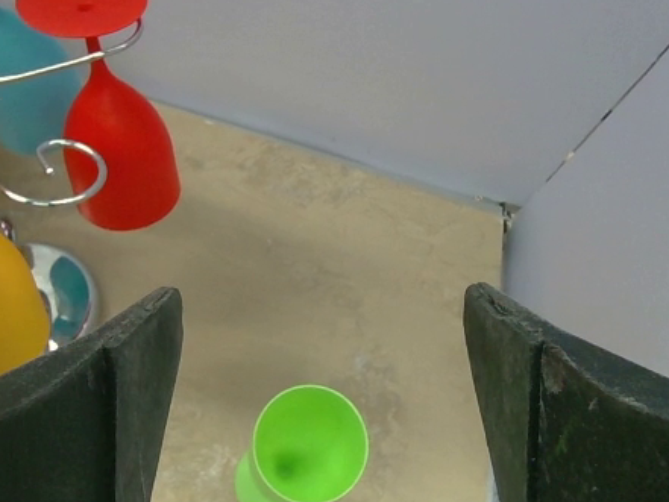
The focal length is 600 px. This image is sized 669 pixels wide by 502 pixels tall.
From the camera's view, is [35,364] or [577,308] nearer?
[35,364]

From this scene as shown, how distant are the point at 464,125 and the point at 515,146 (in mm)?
71

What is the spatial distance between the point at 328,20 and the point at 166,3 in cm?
18.5

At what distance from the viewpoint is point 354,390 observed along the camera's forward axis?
2.067 ft

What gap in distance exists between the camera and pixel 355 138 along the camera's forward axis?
779 mm

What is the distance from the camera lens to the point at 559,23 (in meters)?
0.592

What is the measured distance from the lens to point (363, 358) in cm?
65.1

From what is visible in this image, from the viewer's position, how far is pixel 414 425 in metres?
0.627

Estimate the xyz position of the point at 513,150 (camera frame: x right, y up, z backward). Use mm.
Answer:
(226, 126, -749)

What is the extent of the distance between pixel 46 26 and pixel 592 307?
0.530m

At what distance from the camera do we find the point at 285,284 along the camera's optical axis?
0.671 m

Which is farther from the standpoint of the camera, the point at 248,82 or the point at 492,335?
the point at 248,82

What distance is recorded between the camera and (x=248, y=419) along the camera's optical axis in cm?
58.8

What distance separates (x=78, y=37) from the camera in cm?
32.6

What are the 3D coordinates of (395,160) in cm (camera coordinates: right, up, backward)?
(8.1, 12.2, -79.5)

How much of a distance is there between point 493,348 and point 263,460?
40.4cm

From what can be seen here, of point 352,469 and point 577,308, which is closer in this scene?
point 352,469

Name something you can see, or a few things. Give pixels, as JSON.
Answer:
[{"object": "upright green wine glass", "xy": [308, 448]}]
